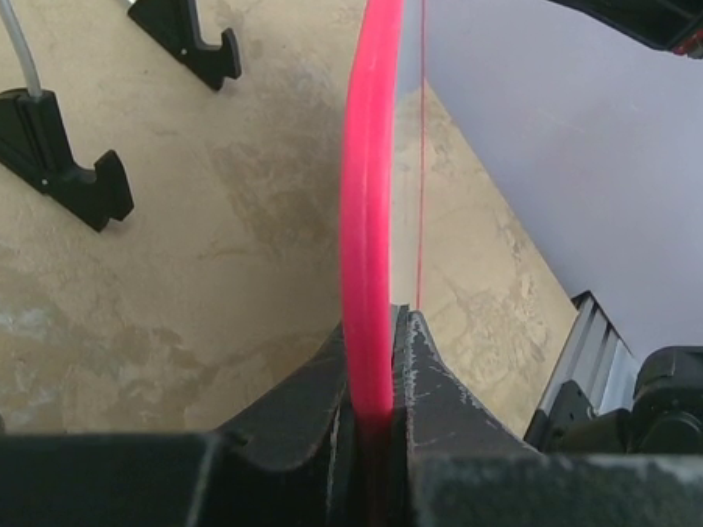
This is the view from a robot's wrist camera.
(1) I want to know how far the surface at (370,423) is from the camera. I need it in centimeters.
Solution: 8.5 cm
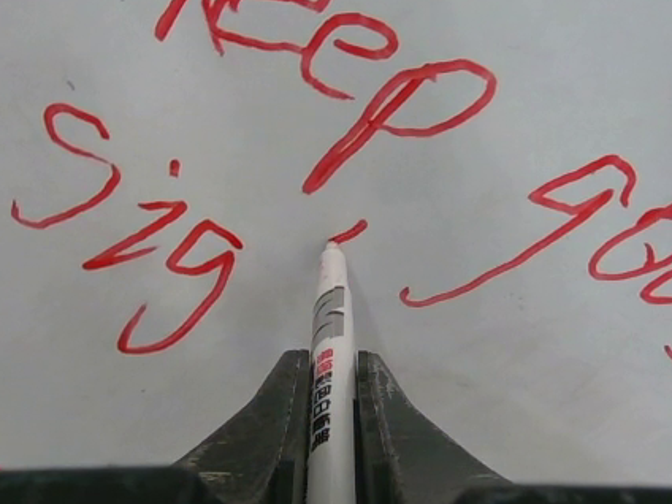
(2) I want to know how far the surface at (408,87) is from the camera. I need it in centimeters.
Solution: 17.3 cm
